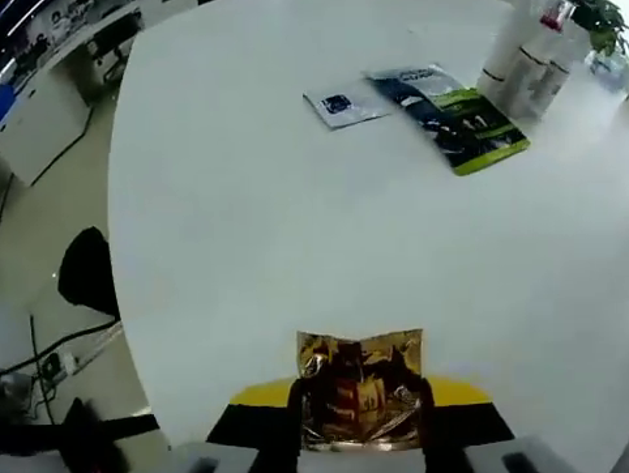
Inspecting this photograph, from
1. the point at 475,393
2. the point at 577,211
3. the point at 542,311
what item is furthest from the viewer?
the point at 577,211

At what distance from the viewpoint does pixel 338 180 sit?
0.194 meters

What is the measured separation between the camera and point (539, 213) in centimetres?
17.5

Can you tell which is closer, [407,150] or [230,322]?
[230,322]

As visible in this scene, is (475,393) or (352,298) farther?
(352,298)

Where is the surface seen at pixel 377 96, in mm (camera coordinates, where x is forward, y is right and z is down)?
(239, 57, -138)

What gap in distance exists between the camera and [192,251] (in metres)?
0.176

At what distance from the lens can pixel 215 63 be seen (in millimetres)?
299

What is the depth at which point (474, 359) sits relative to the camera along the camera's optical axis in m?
0.132

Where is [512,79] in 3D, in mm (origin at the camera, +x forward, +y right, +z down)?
(196, 194, -170)

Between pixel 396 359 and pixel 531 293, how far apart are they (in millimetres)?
128

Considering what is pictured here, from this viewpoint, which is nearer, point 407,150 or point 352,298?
point 352,298

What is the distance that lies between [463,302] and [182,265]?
18.5cm

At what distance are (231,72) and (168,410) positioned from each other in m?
0.336

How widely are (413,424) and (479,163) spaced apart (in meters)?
0.202

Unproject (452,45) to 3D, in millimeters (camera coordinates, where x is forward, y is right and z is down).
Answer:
(317, 199, -309)

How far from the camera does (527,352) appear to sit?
0.129 metres

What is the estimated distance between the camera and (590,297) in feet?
0.451

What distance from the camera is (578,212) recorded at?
0.175 meters

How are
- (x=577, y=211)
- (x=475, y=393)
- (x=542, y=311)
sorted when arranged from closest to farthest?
(x=475, y=393) → (x=542, y=311) → (x=577, y=211)

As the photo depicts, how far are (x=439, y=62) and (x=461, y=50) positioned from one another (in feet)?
0.294

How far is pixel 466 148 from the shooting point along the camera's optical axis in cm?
20.1

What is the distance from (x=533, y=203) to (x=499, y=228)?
5.5 centimetres
